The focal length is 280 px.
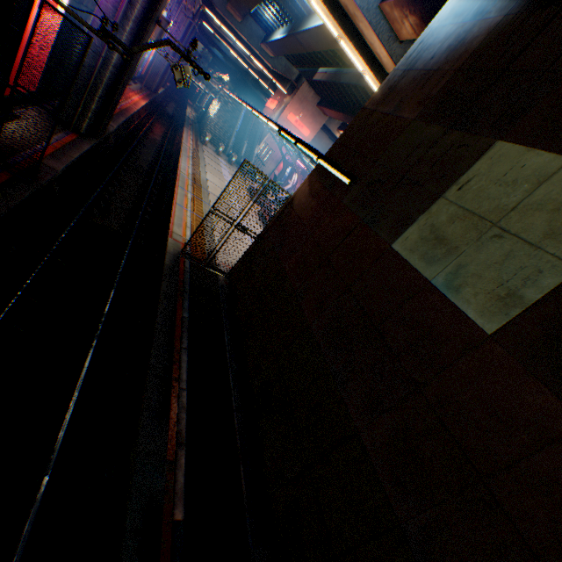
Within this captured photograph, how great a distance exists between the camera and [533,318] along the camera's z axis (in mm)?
4289

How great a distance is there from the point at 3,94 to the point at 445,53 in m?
13.0

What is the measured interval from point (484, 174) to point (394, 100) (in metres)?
5.17

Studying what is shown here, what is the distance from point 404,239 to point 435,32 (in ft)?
25.8

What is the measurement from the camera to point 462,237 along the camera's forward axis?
18.6 feet

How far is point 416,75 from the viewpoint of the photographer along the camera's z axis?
356 inches

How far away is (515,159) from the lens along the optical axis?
5.51 m

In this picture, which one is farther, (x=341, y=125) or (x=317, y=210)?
(x=341, y=125)

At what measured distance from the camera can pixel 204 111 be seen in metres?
45.5

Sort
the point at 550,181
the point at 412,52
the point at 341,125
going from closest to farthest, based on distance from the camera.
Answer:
1. the point at 550,181
2. the point at 412,52
3. the point at 341,125

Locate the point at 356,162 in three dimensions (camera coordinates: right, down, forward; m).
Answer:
(2.56, -4.05, 9.57)

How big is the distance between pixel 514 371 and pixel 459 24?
10.2 metres

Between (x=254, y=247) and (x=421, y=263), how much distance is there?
26.6ft

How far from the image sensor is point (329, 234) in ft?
29.6

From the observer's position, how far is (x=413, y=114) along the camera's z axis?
8.36 m

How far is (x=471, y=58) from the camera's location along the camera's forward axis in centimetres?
753

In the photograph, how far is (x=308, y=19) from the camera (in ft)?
76.6

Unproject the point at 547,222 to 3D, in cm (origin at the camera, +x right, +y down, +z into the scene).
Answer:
(443, -97, 467)

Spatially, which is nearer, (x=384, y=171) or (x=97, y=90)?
(x=384, y=171)

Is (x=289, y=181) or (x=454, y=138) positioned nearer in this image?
(x=454, y=138)

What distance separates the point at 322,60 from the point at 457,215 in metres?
33.0

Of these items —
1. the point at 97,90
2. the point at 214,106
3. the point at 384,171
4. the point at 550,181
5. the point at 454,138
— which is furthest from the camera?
the point at 214,106

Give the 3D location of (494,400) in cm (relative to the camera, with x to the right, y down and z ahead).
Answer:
(322, 180, 423)
